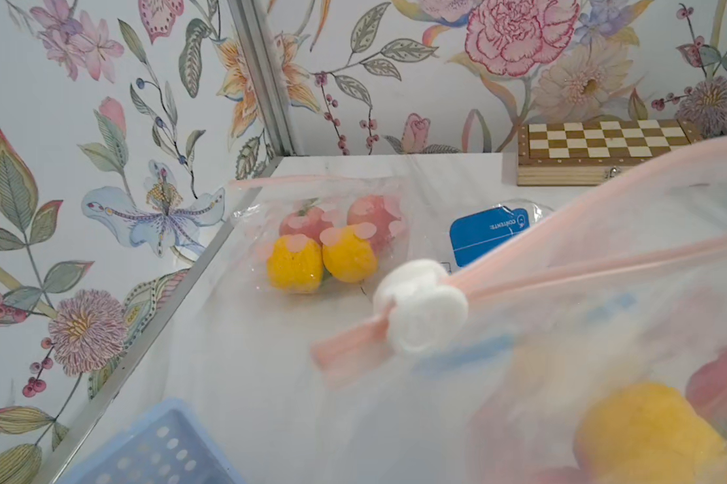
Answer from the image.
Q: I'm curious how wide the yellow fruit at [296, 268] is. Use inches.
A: Something like 2.4 inches.
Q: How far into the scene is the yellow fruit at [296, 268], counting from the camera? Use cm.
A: It's about 46.8 centimetres away.
